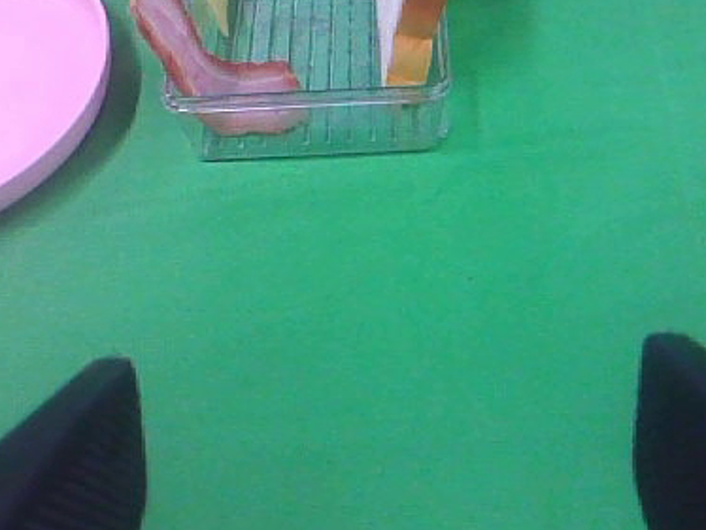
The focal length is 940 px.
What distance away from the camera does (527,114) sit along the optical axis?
1.510 feet

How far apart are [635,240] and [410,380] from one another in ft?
0.390

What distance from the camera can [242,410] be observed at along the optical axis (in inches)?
15.08

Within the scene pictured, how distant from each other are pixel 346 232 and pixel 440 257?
0.045 meters

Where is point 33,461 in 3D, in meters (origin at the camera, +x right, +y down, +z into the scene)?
(-0.030, 0.018, 0.093)

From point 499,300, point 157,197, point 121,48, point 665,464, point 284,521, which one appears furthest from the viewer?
point 121,48

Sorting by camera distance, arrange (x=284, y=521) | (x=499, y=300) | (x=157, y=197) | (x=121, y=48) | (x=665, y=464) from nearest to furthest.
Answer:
(x=665, y=464), (x=284, y=521), (x=499, y=300), (x=157, y=197), (x=121, y=48)

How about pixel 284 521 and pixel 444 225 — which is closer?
pixel 284 521

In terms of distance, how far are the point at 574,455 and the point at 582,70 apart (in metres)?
0.207

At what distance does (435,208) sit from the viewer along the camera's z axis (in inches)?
17.01

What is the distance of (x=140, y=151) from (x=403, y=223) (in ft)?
0.453

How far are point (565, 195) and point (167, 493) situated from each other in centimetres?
21.3

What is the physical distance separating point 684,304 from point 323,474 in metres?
0.163

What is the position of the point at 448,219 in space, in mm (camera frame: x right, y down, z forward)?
(43, -21, 428)

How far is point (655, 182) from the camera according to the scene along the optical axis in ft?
1.411

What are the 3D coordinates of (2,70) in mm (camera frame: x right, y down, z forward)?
(-185, -103, 497)

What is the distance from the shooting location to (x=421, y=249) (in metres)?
0.419

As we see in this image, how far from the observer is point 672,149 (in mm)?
440

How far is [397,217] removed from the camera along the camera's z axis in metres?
0.431

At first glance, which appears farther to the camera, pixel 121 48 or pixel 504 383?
pixel 121 48

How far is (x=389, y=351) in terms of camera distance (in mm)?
392

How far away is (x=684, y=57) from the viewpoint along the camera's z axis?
1.555ft

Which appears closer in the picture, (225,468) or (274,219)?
(225,468)
